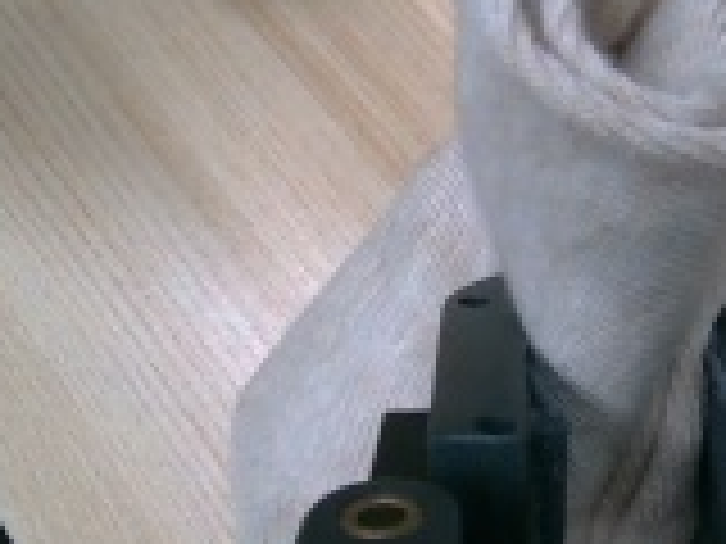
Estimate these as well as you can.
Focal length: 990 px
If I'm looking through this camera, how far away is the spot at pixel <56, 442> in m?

0.165

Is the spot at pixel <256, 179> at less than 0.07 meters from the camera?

Nope.

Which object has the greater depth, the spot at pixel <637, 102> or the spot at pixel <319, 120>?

spot at pixel <319, 120>

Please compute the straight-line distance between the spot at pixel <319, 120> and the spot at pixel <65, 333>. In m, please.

0.054

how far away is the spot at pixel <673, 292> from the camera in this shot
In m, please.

0.081

